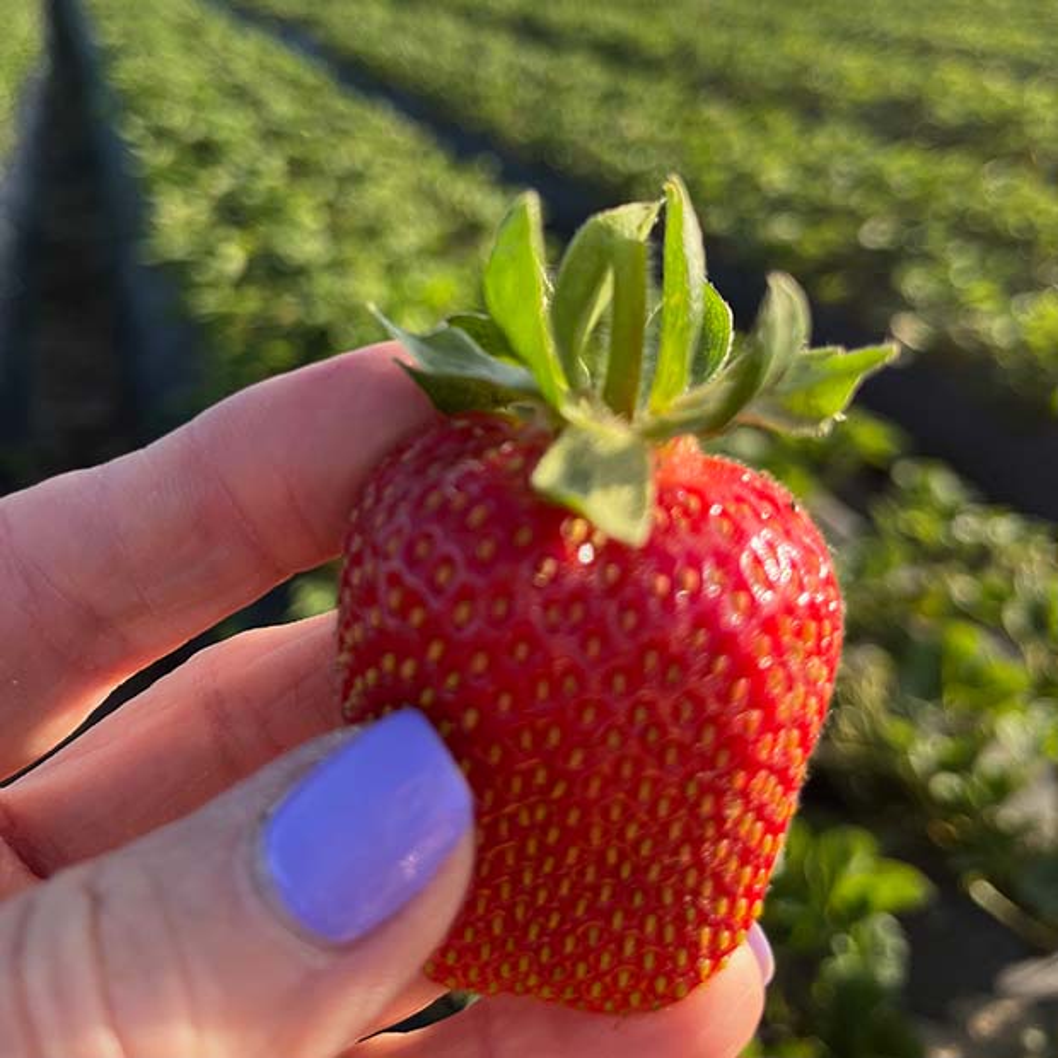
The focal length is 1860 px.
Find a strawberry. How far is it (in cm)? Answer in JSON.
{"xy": [606, 608], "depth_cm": 13.7}
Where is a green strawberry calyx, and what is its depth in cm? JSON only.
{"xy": [627, 355], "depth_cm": 14.1}
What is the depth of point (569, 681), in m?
0.138
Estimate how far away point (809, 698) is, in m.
0.146
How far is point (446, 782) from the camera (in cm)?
13.7
